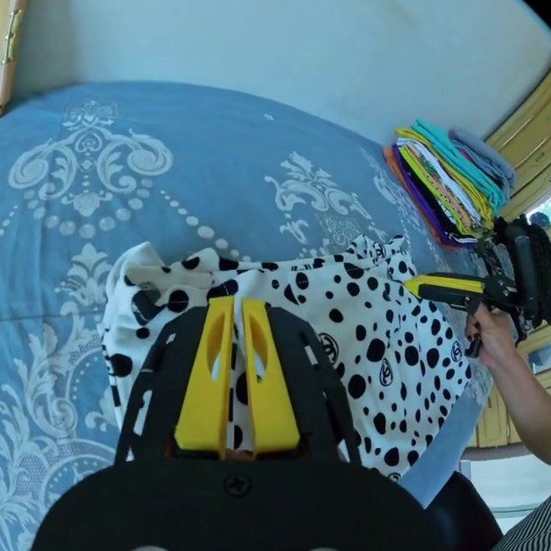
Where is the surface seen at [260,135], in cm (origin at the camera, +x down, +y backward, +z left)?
(-32.0, -49.0, 2.4)

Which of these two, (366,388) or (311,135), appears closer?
(366,388)

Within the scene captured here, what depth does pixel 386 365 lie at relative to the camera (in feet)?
1.104

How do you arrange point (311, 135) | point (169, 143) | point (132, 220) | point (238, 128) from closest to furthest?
point (132, 220) < point (169, 143) < point (238, 128) < point (311, 135)

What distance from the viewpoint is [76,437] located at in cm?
12.4

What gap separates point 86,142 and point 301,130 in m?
0.540

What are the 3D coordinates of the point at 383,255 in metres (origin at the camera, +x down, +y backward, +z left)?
(-0.045, -0.463, -0.223)

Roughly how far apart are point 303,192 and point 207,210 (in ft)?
0.703

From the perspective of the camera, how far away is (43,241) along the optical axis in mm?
187

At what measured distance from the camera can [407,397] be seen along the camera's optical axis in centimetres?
33.3

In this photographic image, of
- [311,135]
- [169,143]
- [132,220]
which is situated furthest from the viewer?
[311,135]

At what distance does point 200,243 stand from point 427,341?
1.518ft

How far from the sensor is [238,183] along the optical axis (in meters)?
0.378

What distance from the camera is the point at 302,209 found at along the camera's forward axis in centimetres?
42.3

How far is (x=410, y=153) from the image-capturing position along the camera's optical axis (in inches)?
29.50

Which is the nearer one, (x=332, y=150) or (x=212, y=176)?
(x=212, y=176)

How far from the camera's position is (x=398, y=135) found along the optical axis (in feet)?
2.517

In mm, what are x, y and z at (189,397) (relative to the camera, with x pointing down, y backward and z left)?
(39, -65, 27)

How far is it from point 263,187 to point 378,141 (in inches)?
35.75

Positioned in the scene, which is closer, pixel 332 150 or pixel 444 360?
pixel 444 360

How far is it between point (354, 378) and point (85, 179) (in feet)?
1.552

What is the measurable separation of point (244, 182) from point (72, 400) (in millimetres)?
390

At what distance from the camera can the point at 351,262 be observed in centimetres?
40.4
